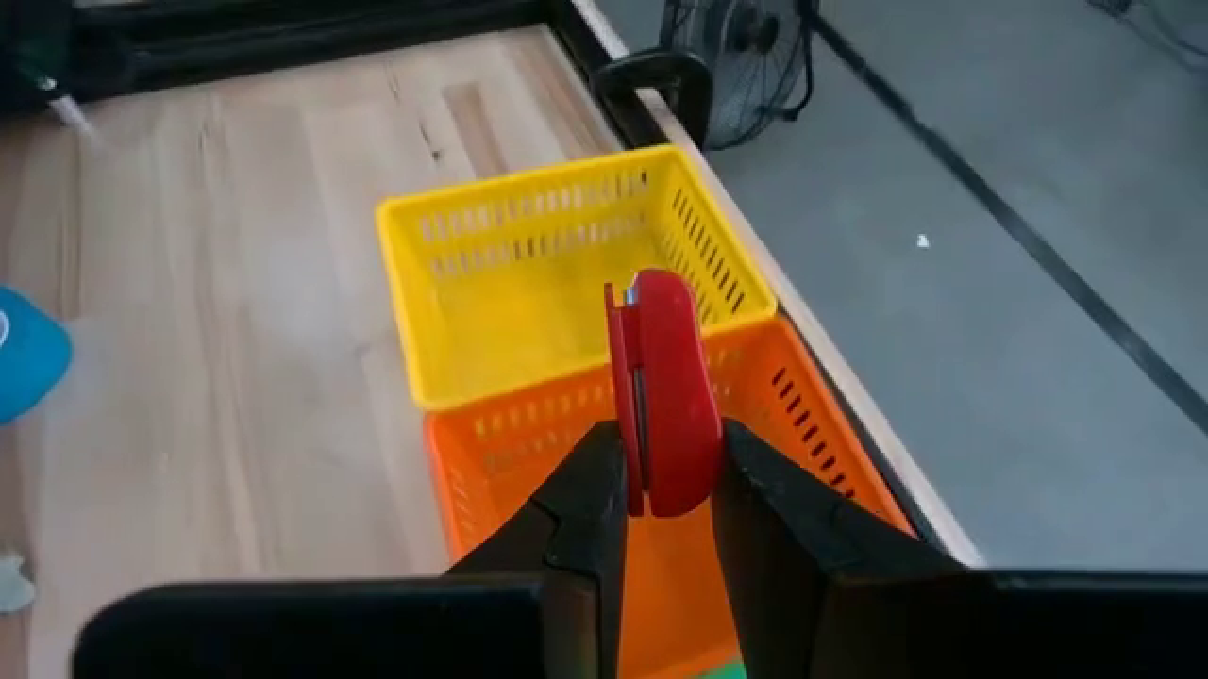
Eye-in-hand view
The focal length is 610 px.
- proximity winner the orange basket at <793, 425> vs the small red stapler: The small red stapler
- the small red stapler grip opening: 1.5 centimetres
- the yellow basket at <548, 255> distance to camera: 32.1 centimetres
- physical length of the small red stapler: 3.9 centimetres
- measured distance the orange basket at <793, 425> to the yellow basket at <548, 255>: 15.1 centimetres
